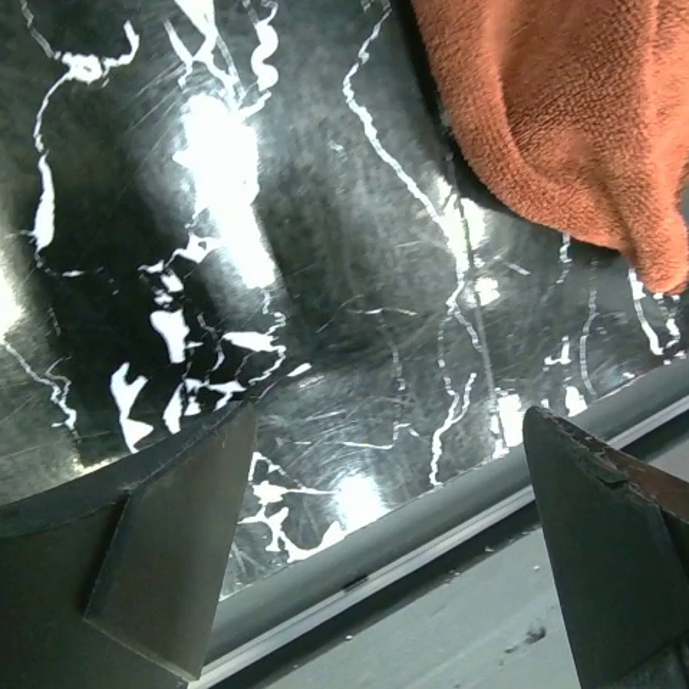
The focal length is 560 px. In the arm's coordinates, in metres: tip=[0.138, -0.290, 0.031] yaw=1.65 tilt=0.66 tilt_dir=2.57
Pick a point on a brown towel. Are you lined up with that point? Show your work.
Brown towel: pixel (589, 106)
Where the gripper would land if lowered vertically: (356, 389)
Error right in the image ≈ 0.053 m
Error up in the image ≈ 0.080 m
Image right, in the arm's axes = (cos(yaw), sin(yaw)) = (cos(1.65), sin(1.65)) = (-0.079, 0.997)
Image up, in the arm's axes = (-sin(yaw), cos(yaw)) = (-0.997, -0.079)
Move = error right · image right + error up · image up = 0.053 · (-0.079, 0.997) + 0.080 · (-0.997, -0.079) = (-0.084, 0.047) m
Goal = tip + move = (0.138, -0.290) + (-0.084, 0.047) = (0.054, -0.243) m
Length of the move = √((-0.084)² + 0.047²) = 0.096 m
Lined up (within 0.02 m)? 0.096 ≥ 0.02, so no
